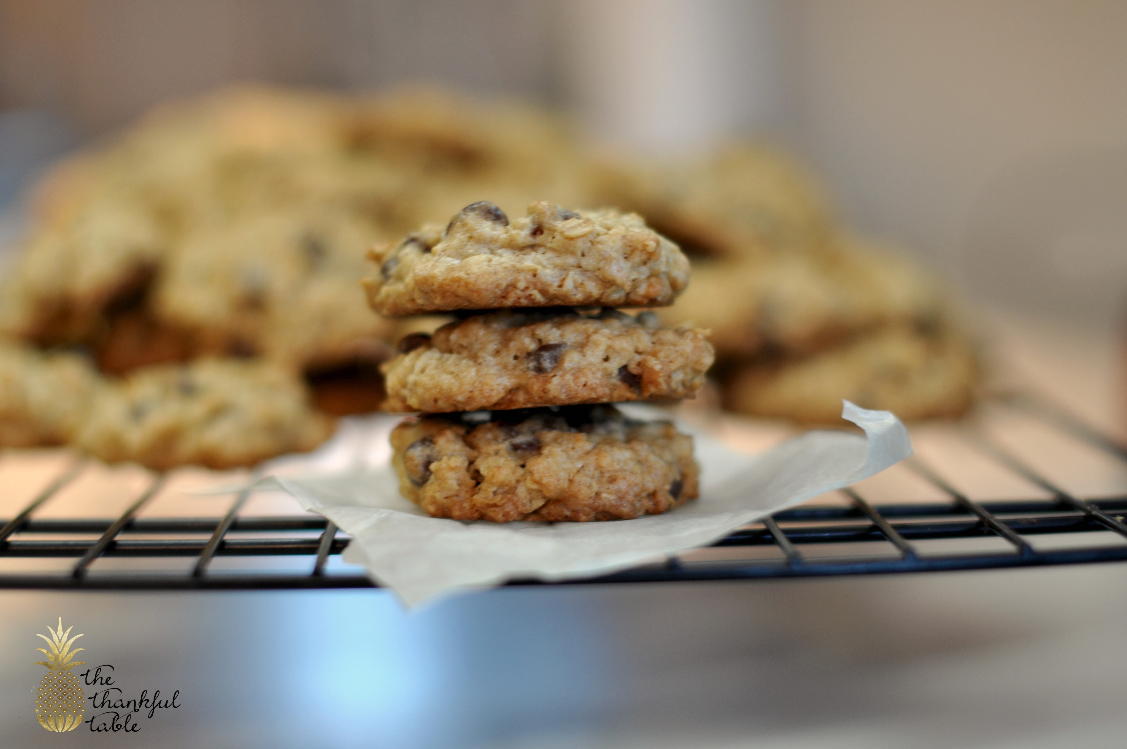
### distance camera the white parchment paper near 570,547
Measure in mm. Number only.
183

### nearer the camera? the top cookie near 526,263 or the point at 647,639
top cookie near 526,263

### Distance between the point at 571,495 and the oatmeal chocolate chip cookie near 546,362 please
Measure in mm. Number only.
26

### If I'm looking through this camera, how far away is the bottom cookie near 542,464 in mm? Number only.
197

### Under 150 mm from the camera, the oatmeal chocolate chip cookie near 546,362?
no

